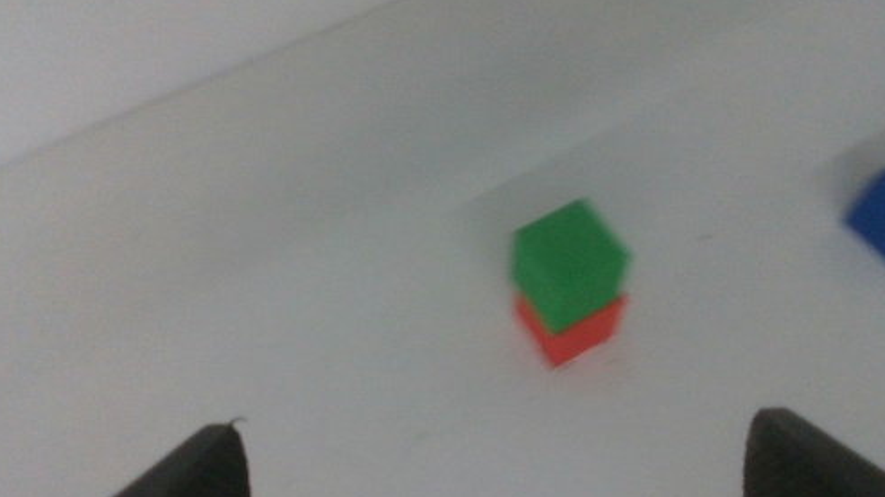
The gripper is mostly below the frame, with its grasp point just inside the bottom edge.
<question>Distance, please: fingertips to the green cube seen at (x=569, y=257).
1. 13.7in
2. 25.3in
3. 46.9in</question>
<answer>1</answer>
